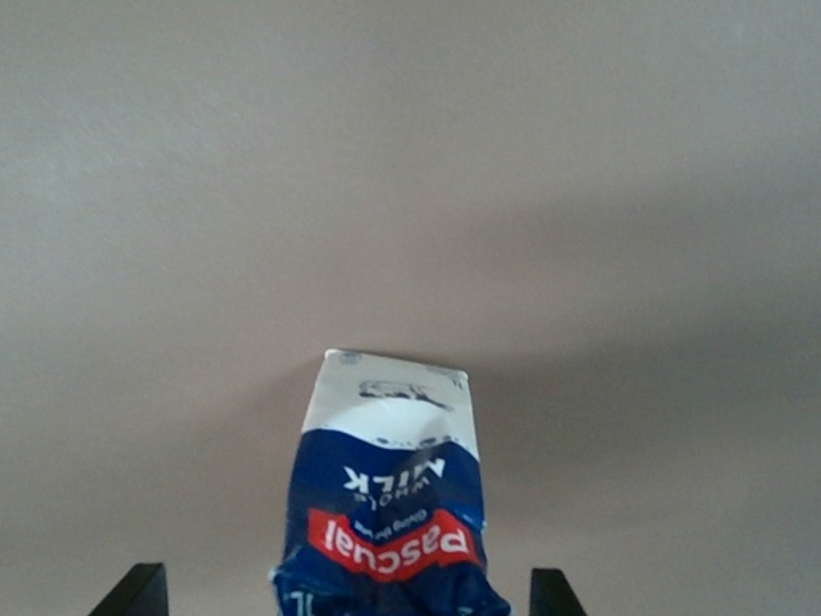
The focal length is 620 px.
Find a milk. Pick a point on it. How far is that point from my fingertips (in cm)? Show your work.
Where the fingertips would meet: at (354, 583), depth ≈ 16.4 cm
Milk: at (392, 484), depth ≈ 19.7 cm
Forward = object depth - fingertip depth = 19.7 - 16.4 = 3.3 cm
Right of the fingertips ≈ 1.0 cm
Down from the fingertips ≈ -2.0 cm
Total distance = sqrt(forward^2 + right^2 + down^2) = sqrt(3.3^2 + 1.0^2 + (-2.0)^2) = 4.0 cm
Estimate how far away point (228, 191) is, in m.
0.299
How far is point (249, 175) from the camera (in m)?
0.297
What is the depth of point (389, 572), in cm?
16.6
